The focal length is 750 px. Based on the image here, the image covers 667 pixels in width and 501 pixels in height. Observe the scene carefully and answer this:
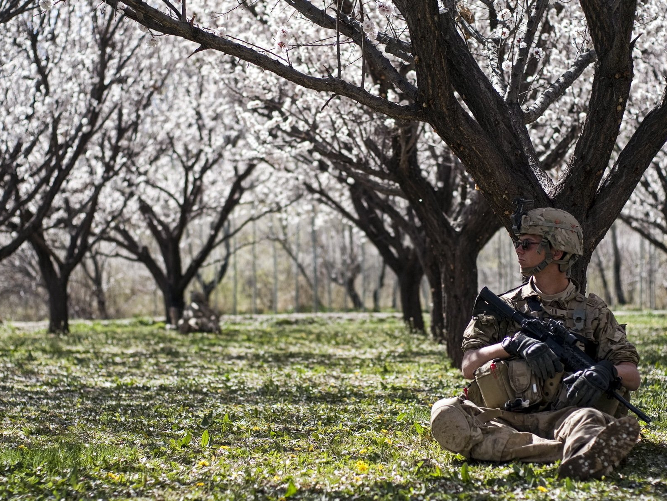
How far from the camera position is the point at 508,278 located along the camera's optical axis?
176ft

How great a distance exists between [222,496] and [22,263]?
37.6 m

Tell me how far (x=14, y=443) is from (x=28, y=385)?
13.0 feet

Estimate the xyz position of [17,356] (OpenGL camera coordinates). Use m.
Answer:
(-5.48, -1.83, -13.14)

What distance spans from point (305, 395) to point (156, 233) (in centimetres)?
1513

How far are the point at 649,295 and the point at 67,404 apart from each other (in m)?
42.3

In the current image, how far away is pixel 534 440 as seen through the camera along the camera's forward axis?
4688 millimetres

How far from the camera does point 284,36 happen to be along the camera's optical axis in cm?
679

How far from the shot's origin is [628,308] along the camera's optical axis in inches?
1469

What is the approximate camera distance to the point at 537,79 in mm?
10373

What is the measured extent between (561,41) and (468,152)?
19.5ft

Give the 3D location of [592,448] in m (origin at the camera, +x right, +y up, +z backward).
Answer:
(1.46, -1.12, -4.23)

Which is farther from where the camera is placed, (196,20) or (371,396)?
(371,396)

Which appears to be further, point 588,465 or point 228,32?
point 228,32

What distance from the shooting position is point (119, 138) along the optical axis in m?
17.6

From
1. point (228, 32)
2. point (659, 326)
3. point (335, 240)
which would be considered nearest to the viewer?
point (228, 32)

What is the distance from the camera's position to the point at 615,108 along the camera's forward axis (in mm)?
5965

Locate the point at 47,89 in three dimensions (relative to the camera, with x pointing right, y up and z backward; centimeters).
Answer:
(-614, 344, -1625)

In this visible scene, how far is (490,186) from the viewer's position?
5.96m

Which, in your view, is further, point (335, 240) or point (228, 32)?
point (335, 240)

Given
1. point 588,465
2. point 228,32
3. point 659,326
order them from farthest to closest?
1. point 659,326
2. point 228,32
3. point 588,465

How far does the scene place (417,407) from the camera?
24.0ft

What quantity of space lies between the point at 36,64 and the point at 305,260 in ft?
119
